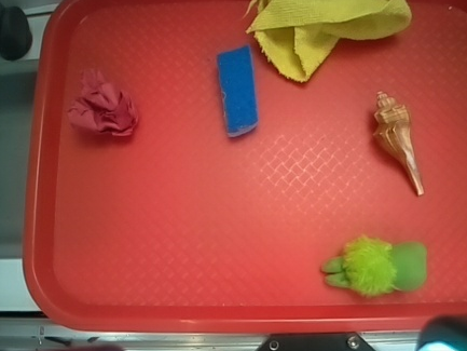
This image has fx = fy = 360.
Ignoring horizontal offset, is the tray seen at (42, 232) down or up from the red paper seen at (100, 107) in the frame? down
Is the width of the red paper seen at (100, 107) too great for fingers that open to 0.7 inches? (yes/no) Yes.
Which side of the image should the red paper seen at (100, 107) move toward to become horizontally centred? right
